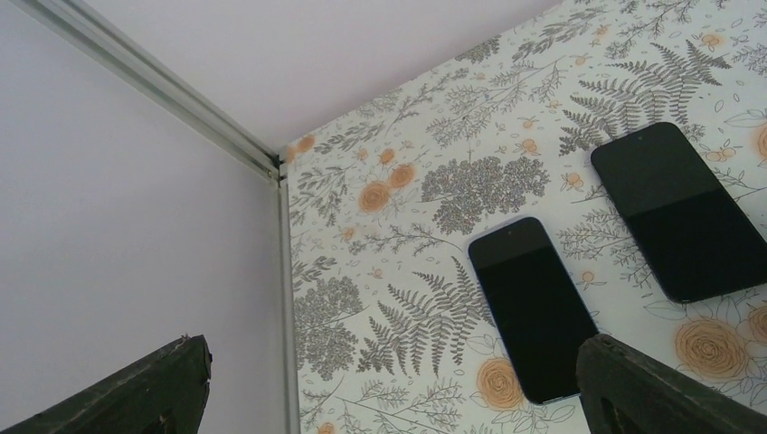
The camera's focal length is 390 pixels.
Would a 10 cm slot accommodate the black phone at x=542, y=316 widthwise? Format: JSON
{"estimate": true}
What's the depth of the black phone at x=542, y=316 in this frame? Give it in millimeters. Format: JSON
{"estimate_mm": 318}
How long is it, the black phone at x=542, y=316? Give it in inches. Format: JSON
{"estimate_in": 5.7}
